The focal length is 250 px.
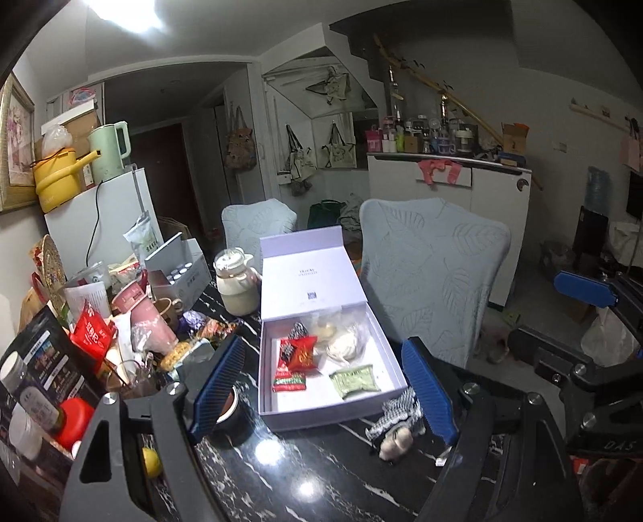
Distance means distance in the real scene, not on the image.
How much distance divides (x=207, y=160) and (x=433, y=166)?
2968 millimetres

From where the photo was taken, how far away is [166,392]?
6.8 cm

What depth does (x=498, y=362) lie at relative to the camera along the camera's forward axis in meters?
1.075

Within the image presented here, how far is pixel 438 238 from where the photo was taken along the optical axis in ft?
2.014

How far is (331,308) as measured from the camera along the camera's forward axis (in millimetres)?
500

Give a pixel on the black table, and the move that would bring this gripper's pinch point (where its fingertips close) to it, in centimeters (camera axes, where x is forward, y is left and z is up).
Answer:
[306,474], offset (12.8, 2.0, -24.9)

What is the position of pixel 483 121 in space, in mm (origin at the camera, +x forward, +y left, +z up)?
(1233, -1165, 1072)

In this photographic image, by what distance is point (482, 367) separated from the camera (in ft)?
3.588

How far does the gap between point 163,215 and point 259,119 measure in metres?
2.398

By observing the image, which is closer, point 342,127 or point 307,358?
point 307,358

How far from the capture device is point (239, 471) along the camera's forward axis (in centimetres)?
26.1

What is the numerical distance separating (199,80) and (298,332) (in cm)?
252.0

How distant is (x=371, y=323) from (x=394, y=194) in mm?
1425

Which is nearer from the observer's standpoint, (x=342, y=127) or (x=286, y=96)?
(x=286, y=96)

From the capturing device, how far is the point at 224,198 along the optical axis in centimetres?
310.0

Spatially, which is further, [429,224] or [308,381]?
[429,224]

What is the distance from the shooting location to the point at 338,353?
441 millimetres

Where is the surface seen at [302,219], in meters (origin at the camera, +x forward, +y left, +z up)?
(2.334, 0.177, 0.498)
